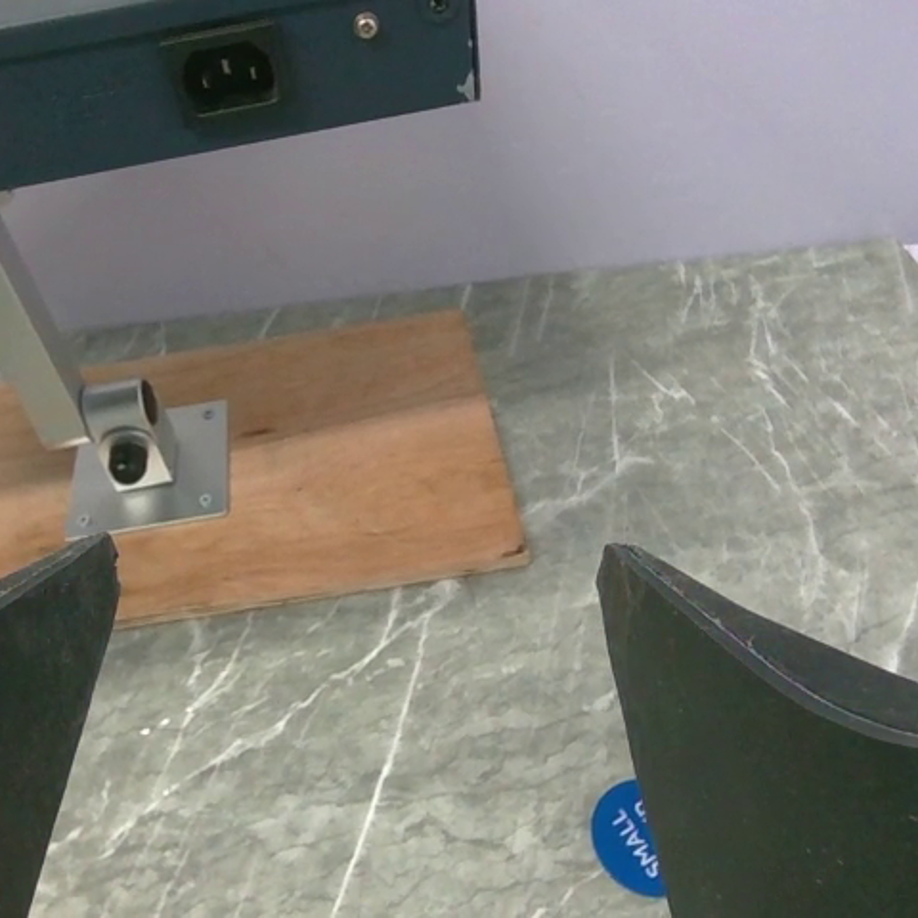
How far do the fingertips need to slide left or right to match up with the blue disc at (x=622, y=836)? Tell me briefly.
Close to 4.3 inches to the right.

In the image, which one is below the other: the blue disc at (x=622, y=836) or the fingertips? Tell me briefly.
The blue disc at (x=622, y=836) appears below the fingertips in the image.

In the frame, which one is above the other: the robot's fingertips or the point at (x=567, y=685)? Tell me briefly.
The robot's fingertips appear above the point at (x=567, y=685) in the frame.

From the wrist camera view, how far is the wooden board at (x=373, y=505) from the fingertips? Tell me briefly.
Looks like 13.5 inches.

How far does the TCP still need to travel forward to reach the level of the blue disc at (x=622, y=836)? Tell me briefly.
Close to 0.9 inches.

